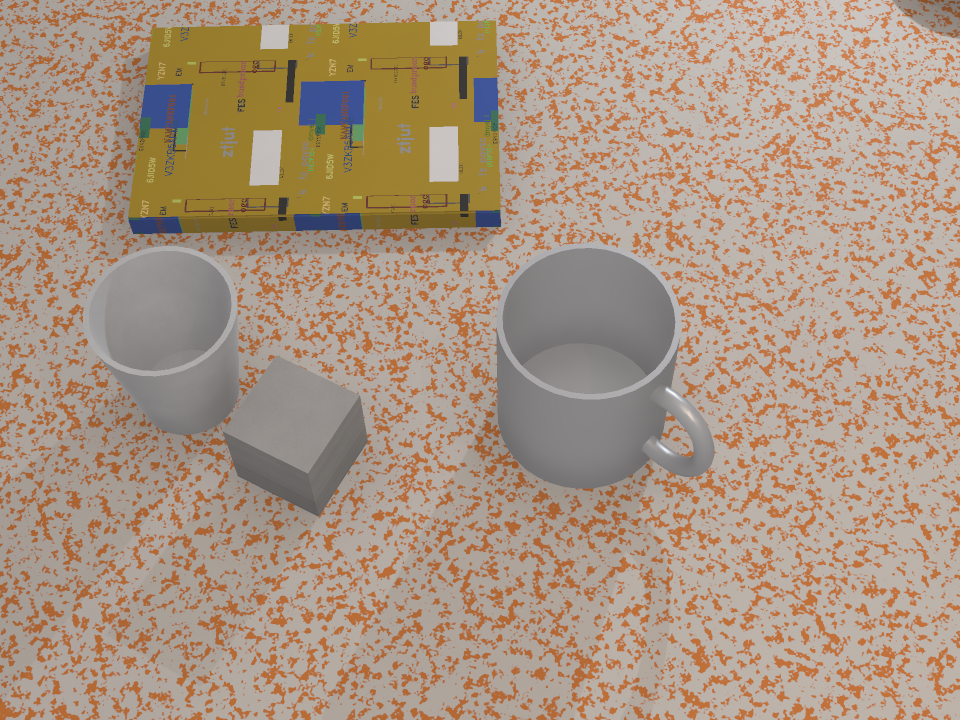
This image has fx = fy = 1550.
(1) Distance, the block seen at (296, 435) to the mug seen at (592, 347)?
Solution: 17.4 centimeters
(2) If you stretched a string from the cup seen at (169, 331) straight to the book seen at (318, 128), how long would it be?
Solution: 15.9 centimeters
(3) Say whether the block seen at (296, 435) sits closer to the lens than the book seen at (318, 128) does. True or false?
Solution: true
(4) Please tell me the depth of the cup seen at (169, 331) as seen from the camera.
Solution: 82.0 centimeters
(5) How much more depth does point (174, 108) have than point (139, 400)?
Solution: 13.0 centimeters
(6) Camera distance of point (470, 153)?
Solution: 88.7 centimeters
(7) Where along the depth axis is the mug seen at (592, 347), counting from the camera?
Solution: 83.1 centimeters
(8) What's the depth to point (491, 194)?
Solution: 87.1 centimeters
